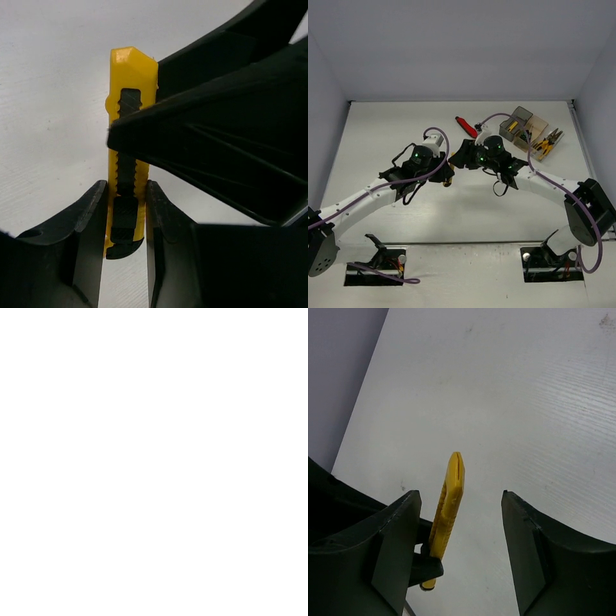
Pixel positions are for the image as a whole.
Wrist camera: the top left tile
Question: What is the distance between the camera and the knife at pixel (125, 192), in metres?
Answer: 0.136 m or so.

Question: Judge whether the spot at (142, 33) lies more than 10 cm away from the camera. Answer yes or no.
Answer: Yes

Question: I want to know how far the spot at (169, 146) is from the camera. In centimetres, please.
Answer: 10.4 cm or so.

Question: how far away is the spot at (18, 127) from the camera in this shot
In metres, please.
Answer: Roughly 0.235 m.

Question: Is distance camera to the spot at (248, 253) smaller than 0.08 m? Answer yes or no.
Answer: Yes

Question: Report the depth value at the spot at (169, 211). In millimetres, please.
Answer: It's 95 mm away.

